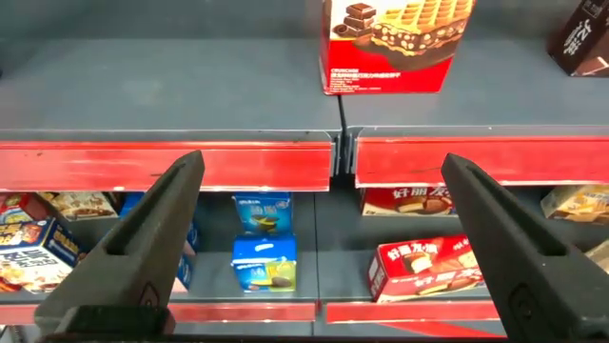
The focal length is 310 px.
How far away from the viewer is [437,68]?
24.1cm

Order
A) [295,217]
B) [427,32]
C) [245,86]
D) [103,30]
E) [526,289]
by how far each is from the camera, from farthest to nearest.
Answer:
[295,217]
[103,30]
[245,86]
[427,32]
[526,289]

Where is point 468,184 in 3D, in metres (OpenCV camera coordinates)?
(0.055, 0.005, 0.104)

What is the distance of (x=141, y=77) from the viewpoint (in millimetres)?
278

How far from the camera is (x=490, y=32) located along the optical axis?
1.046 ft

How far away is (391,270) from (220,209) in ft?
1.15

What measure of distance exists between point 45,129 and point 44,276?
381 millimetres

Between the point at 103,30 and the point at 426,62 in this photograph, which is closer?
the point at 426,62

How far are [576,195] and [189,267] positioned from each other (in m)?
0.71

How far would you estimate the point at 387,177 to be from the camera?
0.794ft

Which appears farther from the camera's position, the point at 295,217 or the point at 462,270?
the point at 295,217

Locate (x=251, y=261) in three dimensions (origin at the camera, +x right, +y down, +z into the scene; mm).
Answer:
(-74, 132, 454)

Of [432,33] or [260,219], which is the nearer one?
[432,33]

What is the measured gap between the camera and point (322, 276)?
22.17 inches

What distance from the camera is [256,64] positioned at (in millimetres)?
291

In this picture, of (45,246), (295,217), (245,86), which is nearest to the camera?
(245,86)

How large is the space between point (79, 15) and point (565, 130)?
1.606 ft

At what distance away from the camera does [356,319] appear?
1.808 ft

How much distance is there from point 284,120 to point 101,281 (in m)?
0.19

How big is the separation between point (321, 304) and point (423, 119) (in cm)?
41.5

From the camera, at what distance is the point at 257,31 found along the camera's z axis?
1.083 ft

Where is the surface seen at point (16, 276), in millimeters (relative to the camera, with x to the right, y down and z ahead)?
(-437, 163, 478)

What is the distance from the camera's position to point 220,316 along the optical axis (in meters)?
0.54
